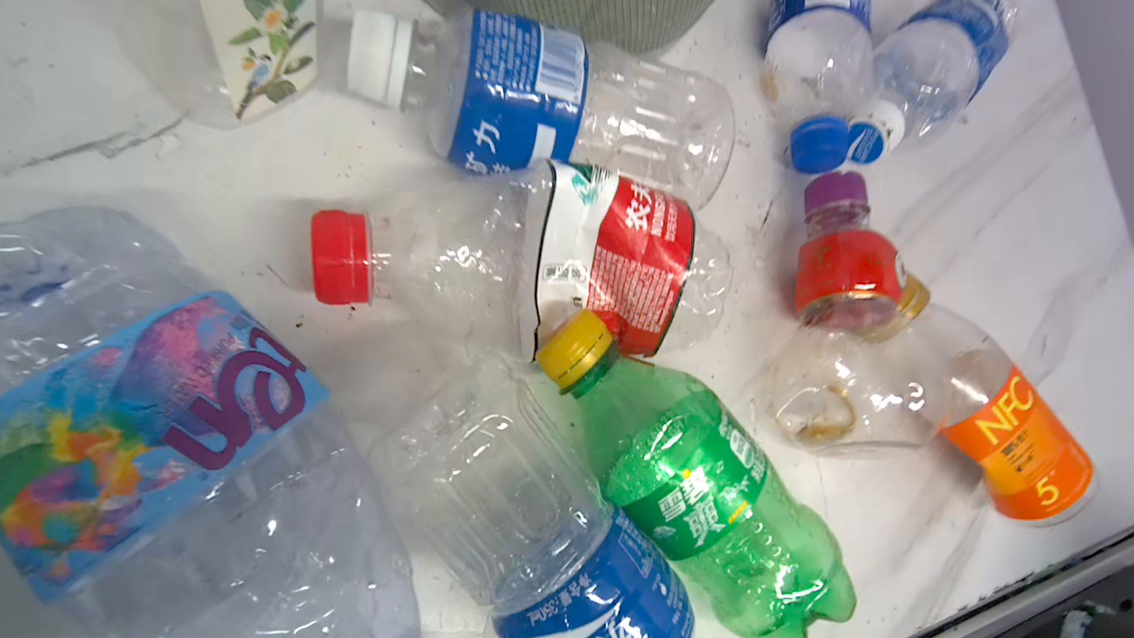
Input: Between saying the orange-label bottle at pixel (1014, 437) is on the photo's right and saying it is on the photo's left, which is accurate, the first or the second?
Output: the first
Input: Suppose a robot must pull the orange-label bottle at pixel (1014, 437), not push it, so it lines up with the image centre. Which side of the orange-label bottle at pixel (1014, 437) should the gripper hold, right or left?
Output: left
